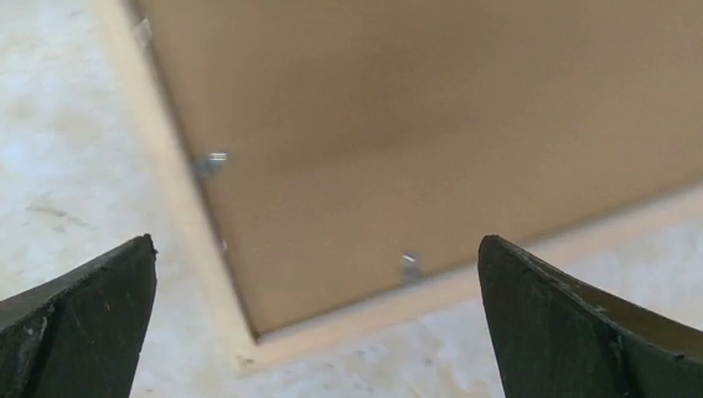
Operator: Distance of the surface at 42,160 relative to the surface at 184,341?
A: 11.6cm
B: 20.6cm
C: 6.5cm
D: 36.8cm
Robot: A
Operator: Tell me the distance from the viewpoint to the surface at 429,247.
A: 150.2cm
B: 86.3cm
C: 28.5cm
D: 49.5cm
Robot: C
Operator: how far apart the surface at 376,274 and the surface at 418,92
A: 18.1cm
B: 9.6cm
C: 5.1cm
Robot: B
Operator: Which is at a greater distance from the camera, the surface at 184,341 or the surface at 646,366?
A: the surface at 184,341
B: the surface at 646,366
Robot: A
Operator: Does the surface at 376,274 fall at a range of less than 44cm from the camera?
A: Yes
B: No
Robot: A
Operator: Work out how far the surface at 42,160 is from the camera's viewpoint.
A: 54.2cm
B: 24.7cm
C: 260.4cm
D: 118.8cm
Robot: B
